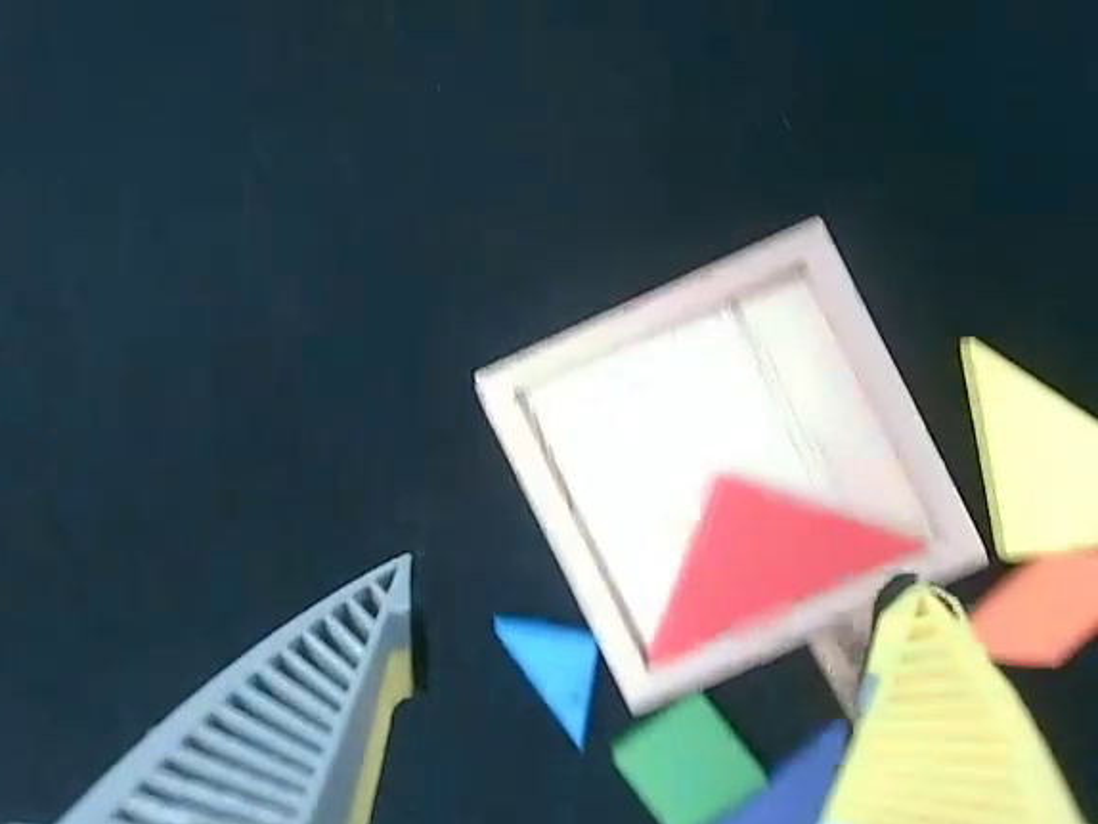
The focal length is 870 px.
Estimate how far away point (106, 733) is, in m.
0.300
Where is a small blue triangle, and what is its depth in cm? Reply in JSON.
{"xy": [553, 670], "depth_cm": 28.1}
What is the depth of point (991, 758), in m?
0.088
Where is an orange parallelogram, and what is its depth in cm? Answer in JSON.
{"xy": [1043, 614], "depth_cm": 27.4}
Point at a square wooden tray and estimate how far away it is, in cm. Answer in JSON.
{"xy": [630, 413], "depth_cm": 28.3}
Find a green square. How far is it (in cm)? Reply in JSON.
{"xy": [687, 763], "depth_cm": 27.5}
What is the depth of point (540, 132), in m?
0.288
